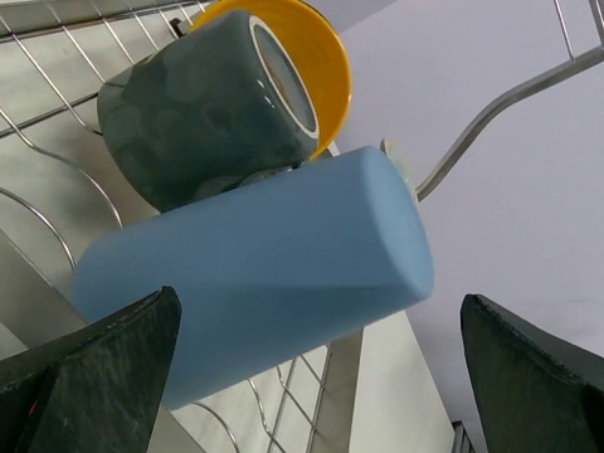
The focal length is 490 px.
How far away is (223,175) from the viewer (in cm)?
26.8

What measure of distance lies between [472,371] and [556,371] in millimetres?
52

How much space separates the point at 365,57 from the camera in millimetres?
843

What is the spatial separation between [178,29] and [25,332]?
367mm

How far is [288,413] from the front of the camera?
1.292 feet

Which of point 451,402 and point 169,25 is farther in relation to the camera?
point 451,402

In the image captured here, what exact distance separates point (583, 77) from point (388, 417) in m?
0.579

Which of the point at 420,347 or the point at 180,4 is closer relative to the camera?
the point at 180,4

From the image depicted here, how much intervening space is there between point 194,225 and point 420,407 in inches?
23.69

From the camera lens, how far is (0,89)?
27.6cm

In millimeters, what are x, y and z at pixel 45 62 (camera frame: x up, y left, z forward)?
(100, 156, 314)

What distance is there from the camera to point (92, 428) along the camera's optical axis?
100 millimetres

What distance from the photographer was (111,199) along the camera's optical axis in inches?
12.42

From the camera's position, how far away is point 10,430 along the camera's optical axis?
0.251ft

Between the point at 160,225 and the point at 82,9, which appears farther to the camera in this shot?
the point at 82,9

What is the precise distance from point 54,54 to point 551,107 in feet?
2.268

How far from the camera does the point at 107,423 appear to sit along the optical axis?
0.106 metres

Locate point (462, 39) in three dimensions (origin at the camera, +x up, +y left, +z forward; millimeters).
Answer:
(301, -259, 783)

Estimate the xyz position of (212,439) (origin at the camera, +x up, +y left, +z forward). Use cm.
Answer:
(-13.4, 5.6, 30.8)

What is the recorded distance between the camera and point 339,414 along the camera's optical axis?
0.327m

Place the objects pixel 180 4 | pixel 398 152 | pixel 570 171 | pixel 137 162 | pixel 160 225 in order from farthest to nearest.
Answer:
pixel 570 171, pixel 180 4, pixel 398 152, pixel 137 162, pixel 160 225

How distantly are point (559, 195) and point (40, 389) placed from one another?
0.806 meters

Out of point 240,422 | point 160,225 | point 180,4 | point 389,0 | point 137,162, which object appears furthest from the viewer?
point 389,0
